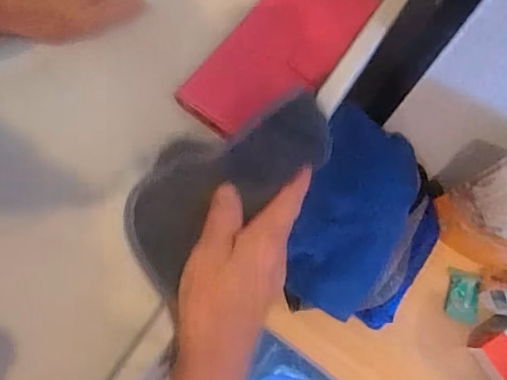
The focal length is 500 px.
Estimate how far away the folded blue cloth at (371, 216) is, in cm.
43.1
